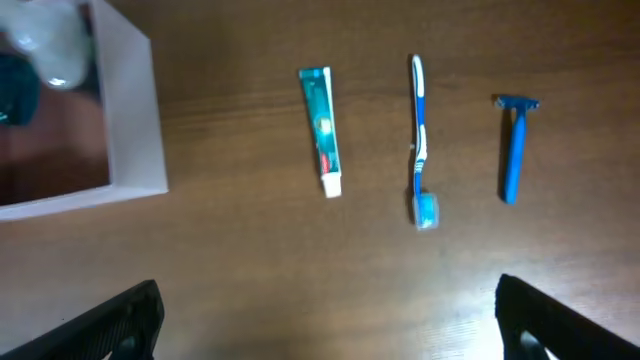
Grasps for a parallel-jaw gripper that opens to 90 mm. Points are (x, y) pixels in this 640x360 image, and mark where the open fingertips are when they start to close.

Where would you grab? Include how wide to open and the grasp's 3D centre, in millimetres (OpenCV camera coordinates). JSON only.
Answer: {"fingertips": [[496, 148], [529, 148]], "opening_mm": 35, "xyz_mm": [212, -32, 349]}

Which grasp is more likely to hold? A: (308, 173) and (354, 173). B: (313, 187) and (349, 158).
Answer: B

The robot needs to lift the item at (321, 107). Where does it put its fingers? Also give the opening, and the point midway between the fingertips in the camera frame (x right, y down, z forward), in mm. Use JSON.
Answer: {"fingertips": [[304, 133], [344, 127]], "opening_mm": 45, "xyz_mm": [8, -54, 364]}

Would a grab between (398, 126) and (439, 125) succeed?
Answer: Yes

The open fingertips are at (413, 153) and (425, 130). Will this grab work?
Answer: No

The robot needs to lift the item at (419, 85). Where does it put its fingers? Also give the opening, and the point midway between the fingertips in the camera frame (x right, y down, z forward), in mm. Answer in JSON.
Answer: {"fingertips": [[406, 142], [433, 141]], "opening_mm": 30, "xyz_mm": [113, -41, 358]}

